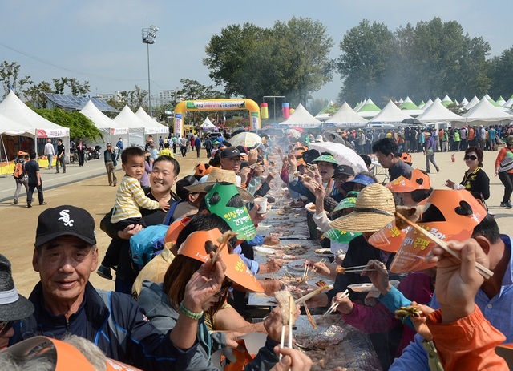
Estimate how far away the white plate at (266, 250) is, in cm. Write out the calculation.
Opposite edges: (253, 248), (276, 251)
Physical span ~ 24.0 cm
Apparent span = sqrt((276 - 253)**2 + (251 - 248)**2) = 23 px
Focal length ~ 510 px
Depth = focal length * physical span / apparent span = 510 * 24.0 / 23 = 532.2 cm
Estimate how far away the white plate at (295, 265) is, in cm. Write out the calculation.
Opposite edges: (287, 265), (304, 265)
Physical span ~ 16.0 cm
Apparent span = 304 - 287 = 17 px
Depth = focal length * physical span / apparent span = 510 * 16.0 / 17 = 480.0 cm
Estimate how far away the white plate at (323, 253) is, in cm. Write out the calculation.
Opposite edges: (314, 252), (333, 252)
Physical span ~ 18.2 cm
Apparent span = 333 - 314 = 19 px
Depth = focal length * physical span / apparent span = 510 * 18.2 / 19 = 488.5 cm
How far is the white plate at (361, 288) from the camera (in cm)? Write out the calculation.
Opposite edges: (347, 287), (375, 287)
Physical span ~ 15.7 cm
Apparent span = 375 - 347 = 28 px
Depth = focal length * physical span / apparent span = 510 * 15.7 / 28 = 286.0 cm
